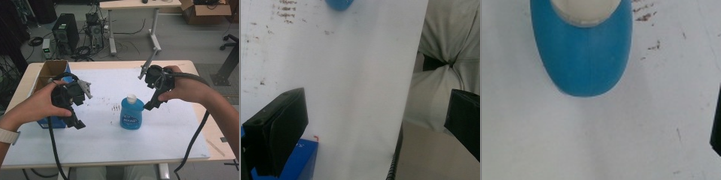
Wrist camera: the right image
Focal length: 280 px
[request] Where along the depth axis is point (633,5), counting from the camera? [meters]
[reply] I'd say 0.31 meters.
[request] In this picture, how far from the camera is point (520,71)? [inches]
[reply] That's 12 inches.
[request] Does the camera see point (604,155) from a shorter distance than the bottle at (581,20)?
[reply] No.
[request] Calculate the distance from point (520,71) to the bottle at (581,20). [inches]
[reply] Approximately 8 inches.
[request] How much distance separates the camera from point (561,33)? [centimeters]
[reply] Looks like 13 centimeters.
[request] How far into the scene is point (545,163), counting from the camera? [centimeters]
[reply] The depth is 30 centimeters.
